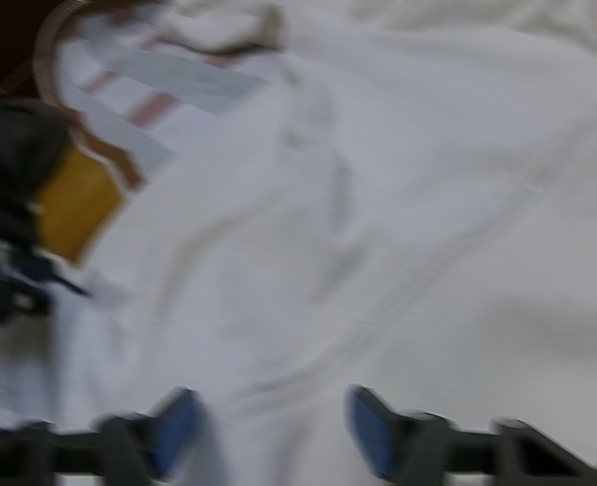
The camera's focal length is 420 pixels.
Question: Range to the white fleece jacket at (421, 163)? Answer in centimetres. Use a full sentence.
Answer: The white fleece jacket at (421, 163) is at a depth of 25.0cm.

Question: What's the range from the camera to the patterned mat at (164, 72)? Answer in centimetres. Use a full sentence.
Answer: The patterned mat at (164, 72) is at a depth of 50.3cm.

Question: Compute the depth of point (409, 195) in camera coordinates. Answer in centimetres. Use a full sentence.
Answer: Along the camera's viewing axis, point (409, 195) is 23.7cm out.

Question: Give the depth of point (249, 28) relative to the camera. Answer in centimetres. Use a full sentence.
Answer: The z-distance from the camera to point (249, 28) is 42.2cm.

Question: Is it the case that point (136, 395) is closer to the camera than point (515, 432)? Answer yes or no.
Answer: No.

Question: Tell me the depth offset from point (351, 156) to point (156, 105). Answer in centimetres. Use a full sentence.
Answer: The additional distance from the camera to point (156, 105), beyond point (351, 156), is 17.6cm.

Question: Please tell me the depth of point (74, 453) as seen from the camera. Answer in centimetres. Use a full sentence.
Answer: From the viewpoint of this photo, point (74, 453) is 7.6cm away.

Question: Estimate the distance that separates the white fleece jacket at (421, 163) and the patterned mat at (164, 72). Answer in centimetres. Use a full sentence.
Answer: Going straight from the white fleece jacket at (421, 163) to the patterned mat at (164, 72) covers 39.3cm.

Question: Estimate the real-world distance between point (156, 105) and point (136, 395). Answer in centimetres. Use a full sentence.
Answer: Taking depth into account, point (156, 105) and point (136, 395) are 36.0cm apart.

